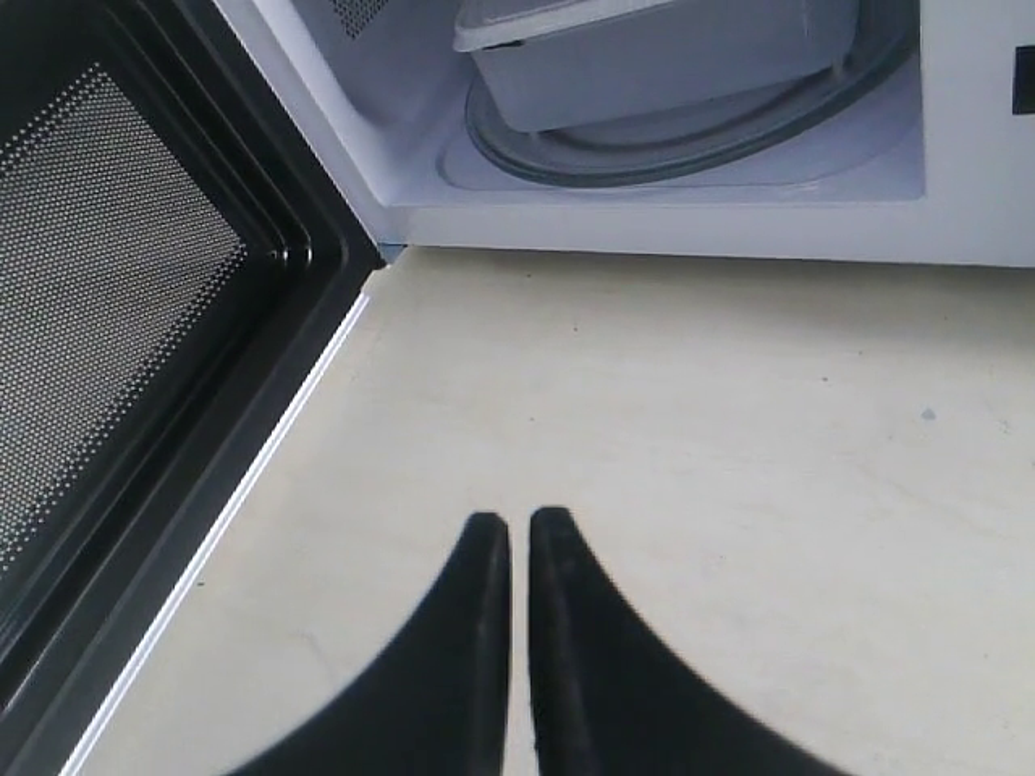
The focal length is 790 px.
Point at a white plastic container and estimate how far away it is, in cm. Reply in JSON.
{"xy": [561, 63], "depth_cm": 37.5}
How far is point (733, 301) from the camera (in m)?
0.377
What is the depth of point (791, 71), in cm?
35.4
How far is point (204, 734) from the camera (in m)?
0.325
